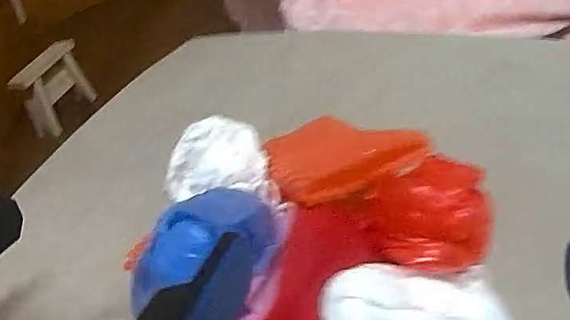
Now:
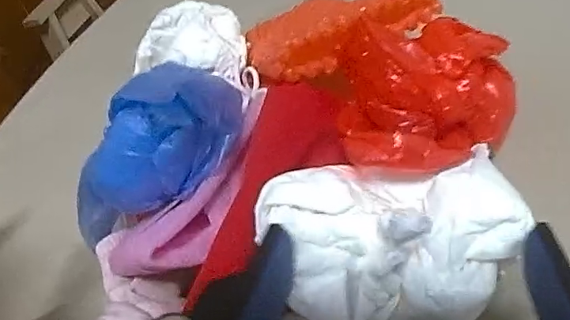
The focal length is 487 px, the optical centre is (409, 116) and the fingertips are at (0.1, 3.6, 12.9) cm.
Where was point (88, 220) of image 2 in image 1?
[140, 301]
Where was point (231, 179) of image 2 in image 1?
[270, 280]
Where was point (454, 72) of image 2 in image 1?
[446, 202]
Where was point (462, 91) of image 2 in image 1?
[456, 217]
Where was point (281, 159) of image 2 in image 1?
[313, 268]
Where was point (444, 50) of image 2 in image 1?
[437, 185]
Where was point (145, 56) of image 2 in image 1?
[178, 164]
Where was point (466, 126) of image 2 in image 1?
[461, 243]
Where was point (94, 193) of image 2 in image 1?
[148, 280]
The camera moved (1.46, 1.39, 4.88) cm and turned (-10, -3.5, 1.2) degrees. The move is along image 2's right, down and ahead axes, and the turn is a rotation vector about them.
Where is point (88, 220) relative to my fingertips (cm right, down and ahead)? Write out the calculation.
Match in image 1: (140, 301)
Lens distortion: too large to triangulate
Depth ~ 15.5 cm
Right of the camera ~ -12.4 cm
Down from the camera ~ 4.0 cm
Offset = (right, down, depth) - fingertips = (-12.4, 4.0, 15.5) - (0.1, 3.6, 12.9) = (-12.5, 0.4, 2.6) cm
Between the fingers? no
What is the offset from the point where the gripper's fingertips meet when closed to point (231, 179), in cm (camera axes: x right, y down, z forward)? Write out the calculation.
Match in image 1: (270, 280)
Lens distortion: noticeable, but triangulation still works here
Without the rotation = (270, 280) rotated by (10, 3.5, -1.2) degrees = (309, 190)
Parallax in x = 309 - 231 = 78 px
Pixels from centre = 309 - 409 = -100 px
Depth = (focal length * move right - pixels from centre * move ahead) / parallax = (487 * 1.46 - (-100) * 4.88) / 78 = (711.02 - (-488)) / 78 = 1199.02 / 78 = 15.4 cm
Right of the camera ~ -5.9 cm
Down from the camera ~ 2.1 cm
Offset = (right, down, depth) - fingertips = (-5.9, 2.1, 15.4) - (0.1, 3.6, 12.9) = (-6.0, -1.5, 2.5) cm
Between the fingers? no
